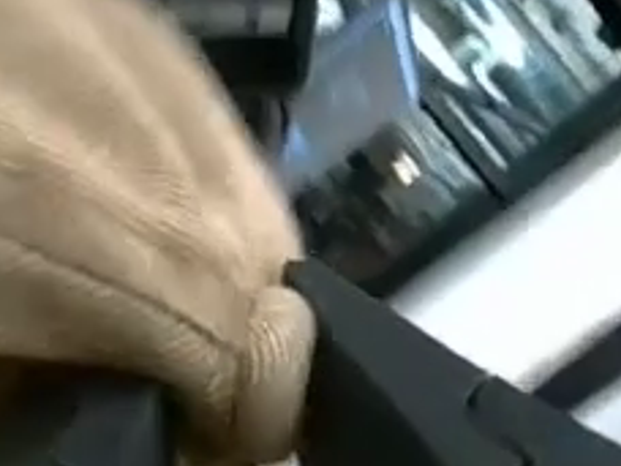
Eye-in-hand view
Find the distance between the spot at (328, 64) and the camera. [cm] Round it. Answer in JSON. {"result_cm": 139}
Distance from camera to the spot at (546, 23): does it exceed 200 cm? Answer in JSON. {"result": true}
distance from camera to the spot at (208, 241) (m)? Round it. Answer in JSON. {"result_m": 0.09}
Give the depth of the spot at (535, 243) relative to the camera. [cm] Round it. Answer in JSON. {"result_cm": 370}
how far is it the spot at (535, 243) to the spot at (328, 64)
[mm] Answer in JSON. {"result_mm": 2462}
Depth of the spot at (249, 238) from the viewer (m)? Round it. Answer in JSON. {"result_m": 0.10}
